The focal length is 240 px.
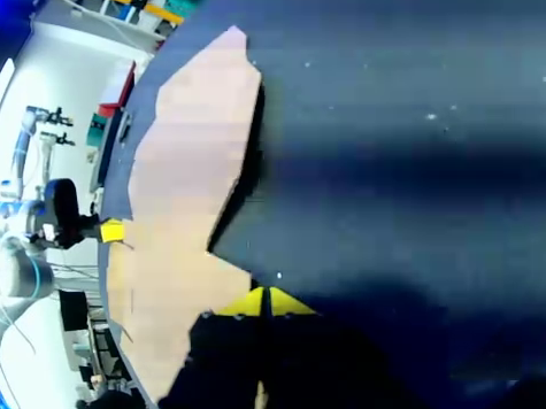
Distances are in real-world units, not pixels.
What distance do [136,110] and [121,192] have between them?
20.4 cm

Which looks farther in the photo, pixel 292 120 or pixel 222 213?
pixel 222 213

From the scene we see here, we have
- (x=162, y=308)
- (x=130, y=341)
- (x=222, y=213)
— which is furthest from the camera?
(x=130, y=341)

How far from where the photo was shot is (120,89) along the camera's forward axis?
1013 mm

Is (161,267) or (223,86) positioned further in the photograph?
(161,267)

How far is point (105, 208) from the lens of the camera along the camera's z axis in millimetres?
564

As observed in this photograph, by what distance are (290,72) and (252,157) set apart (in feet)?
0.175

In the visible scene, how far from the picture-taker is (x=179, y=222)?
0.176 metres

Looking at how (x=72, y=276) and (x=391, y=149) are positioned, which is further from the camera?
(x=72, y=276)

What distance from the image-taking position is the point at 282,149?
0.116 metres

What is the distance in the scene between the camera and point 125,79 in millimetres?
1029

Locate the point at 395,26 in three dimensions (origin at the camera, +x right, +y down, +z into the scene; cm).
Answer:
(5.7, -8.0, 7.7)

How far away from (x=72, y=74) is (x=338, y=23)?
12.271 ft

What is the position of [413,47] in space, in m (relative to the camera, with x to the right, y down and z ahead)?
(0.059, -0.064, 0.072)

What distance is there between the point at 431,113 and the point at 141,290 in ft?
0.948

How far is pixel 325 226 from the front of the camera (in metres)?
0.093

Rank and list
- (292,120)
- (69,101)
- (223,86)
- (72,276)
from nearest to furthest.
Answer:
(292,120), (223,86), (72,276), (69,101)

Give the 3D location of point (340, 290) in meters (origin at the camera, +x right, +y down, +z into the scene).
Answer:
(0.025, 0.032, 0.083)

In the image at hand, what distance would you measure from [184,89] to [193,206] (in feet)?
0.478

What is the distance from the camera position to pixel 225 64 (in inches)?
6.70

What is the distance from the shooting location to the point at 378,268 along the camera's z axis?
0.075 meters

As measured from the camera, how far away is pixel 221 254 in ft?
0.448

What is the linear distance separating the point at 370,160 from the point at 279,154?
4.7 centimetres
